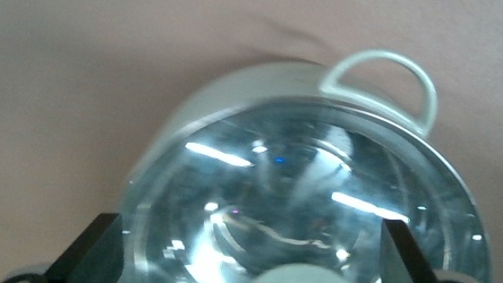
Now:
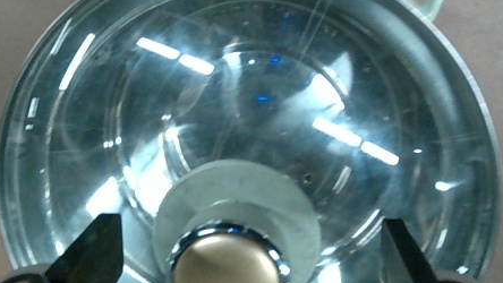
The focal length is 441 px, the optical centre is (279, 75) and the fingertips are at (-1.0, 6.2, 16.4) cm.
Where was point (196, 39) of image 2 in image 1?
[232, 141]
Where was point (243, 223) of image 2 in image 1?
out of view
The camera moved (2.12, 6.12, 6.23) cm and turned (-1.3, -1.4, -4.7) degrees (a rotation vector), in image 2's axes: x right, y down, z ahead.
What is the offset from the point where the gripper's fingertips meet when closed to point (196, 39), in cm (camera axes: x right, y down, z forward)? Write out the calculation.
Same point in image 1: (232, 141)
Lens distortion: small
With the camera's turn undone = (232, 141) rotated by (1.3, 1.4, 4.7) degrees = (238, 127)
Parallax in y = 127 - 39 = 88 px
Pixels from centre = 127 - 75 = 52 px
Depth = (focal length · move down - pixels from centre · move ahead) / parallax = (441 · 6.12 - 52 · 6.23) / 88 = (2698.92 - 323.96) / 88 = 2374.96 / 88 = 27.0 cm
Right of the camera = (x - centre x) · depth / focal length = (196 - 279) · 27.0 / 441 = -5.1 cm
Down from the camera = (y - centre y) · depth / focal length = (39 - 75) · 27.0 / 441 = -2.2 cm
From the fingertips = (right, down, depth) - fingertips = (-5.1, -2.2, 27.0) - (-1.0, 6.2, 16.4) = (-4.1, -8.4, 10.6) cm
Between the fingers? no
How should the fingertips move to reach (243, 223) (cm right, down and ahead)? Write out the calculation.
Same point in image 1: out of view, so can't triangulate
Depth by eye ≈ 15.2 cm
Right of the camera = (x - centre x) · depth / focal length = (243 - 279) · 15.2 / 441 = -1.2 cm
Down from the camera = (y - centre y) · depth / focal length = (223 - 75) · 15.2 / 441 = 5.1 cm
From the fingertips = (right, down, depth) - fingertips = (-1.2, 5.1, 15.2) - (-1.0, 6.2, 16.4) = (-0.2, -1.1, -1.2) cm
Between the fingers? maybe
